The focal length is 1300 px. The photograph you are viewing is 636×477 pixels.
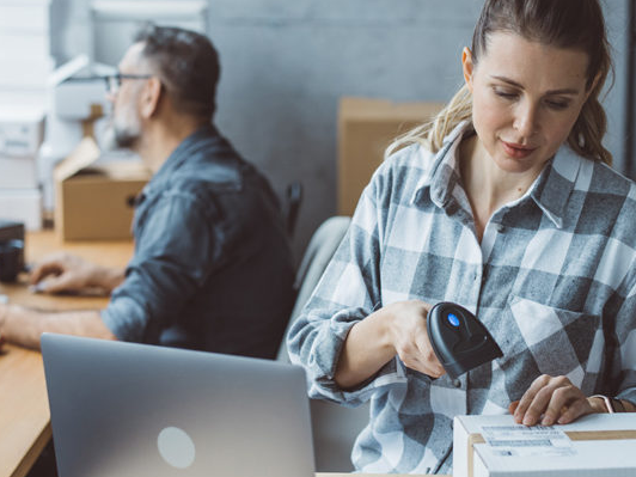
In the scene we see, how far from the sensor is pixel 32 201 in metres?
3.96

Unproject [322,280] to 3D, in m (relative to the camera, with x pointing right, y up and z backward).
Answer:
(0.01, -0.06, -1.98)

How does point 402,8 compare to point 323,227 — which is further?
point 402,8

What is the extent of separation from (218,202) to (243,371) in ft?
4.81

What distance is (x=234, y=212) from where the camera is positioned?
287cm

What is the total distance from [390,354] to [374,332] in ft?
0.13

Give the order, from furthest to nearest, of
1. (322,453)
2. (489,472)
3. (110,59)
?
(110,59) > (322,453) > (489,472)

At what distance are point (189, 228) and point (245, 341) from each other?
298 millimetres

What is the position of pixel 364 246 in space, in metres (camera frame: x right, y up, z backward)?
(0.07, -0.01, -1.96)

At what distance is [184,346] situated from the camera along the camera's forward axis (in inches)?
114

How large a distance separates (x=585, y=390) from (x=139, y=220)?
1383 millimetres

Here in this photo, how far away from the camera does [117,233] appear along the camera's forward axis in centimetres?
386

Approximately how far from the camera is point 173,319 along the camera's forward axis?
2.83 m

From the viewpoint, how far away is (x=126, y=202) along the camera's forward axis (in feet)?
12.6

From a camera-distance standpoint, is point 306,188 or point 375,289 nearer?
point 375,289

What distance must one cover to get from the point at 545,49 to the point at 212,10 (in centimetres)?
334

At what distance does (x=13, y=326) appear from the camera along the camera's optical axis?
9.10 ft

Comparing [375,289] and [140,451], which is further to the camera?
[375,289]

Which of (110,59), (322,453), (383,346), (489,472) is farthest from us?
(110,59)

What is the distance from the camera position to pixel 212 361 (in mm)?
1443

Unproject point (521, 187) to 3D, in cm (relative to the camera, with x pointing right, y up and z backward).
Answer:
(30, 8, -190)

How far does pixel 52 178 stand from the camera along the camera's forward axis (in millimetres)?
4079

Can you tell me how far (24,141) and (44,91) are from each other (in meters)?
0.46
